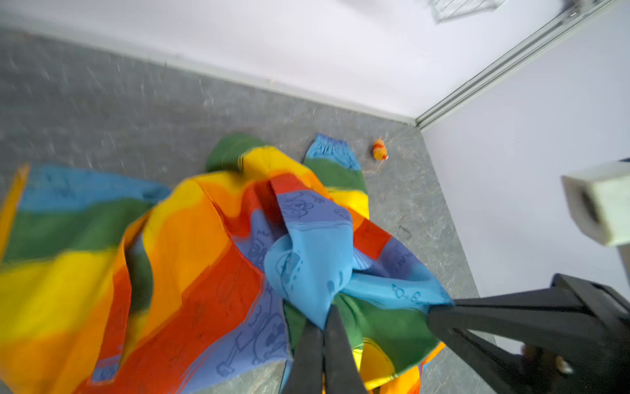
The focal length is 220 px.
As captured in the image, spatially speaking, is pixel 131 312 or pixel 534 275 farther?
pixel 534 275

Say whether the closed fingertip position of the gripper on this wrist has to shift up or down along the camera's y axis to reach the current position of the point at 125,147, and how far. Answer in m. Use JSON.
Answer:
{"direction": "up", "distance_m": 0.104}

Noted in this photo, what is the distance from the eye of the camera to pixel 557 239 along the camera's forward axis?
49.7cm

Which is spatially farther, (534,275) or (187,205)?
(534,275)

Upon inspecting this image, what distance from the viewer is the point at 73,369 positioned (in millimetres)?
169

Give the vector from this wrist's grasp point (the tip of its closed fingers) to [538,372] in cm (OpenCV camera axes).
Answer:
(9.5, 2.1, 0.0)

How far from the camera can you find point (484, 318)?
0.334 ft

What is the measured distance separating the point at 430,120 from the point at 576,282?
68.9cm

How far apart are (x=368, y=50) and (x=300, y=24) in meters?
0.152

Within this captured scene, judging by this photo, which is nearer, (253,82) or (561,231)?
(253,82)

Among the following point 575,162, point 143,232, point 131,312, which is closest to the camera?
point 131,312

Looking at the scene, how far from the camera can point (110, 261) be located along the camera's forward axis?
0.209 m

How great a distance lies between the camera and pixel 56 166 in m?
0.235

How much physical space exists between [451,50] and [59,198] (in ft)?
2.260

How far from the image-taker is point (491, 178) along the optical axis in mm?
586

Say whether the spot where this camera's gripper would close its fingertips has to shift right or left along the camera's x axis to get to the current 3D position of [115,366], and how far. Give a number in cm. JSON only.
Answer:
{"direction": "left", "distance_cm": 15.5}

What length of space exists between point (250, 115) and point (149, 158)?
0.552ft

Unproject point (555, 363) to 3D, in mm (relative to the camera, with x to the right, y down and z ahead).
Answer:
(97, 65, 90)

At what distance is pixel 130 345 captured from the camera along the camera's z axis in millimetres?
180

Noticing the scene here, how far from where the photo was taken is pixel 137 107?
0.296 metres

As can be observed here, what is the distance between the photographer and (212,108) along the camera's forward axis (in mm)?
353

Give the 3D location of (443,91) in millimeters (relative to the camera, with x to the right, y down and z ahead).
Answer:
(352, -269, 624)

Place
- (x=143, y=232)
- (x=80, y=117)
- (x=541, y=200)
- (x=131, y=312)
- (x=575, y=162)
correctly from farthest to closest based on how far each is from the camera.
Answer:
(x=541, y=200) → (x=575, y=162) → (x=80, y=117) → (x=143, y=232) → (x=131, y=312)

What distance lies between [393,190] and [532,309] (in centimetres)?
45.2

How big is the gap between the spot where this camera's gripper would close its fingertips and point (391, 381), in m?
0.122

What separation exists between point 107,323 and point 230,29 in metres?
0.390

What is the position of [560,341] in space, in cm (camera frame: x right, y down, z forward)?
(9.3, 5.3, 8.5)
